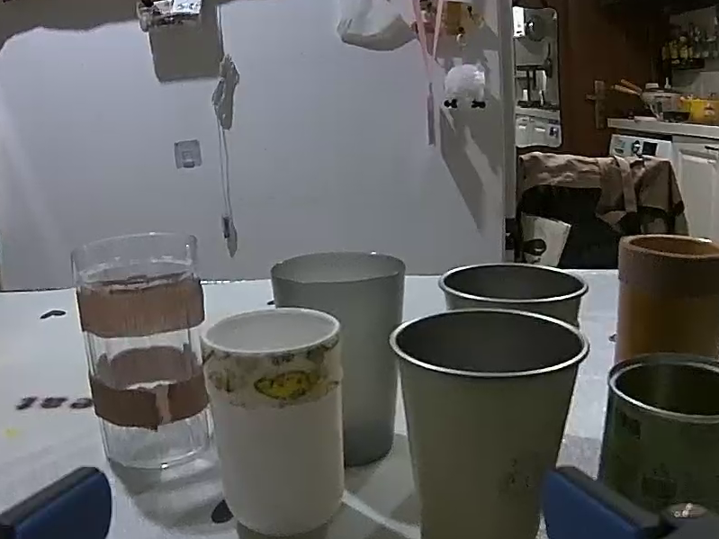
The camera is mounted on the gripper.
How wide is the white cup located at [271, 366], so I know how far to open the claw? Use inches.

Approx. 2.2 in

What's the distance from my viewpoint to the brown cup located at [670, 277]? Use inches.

Approx. 12.8 in

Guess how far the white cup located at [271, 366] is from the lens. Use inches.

Approx. 10.3 in

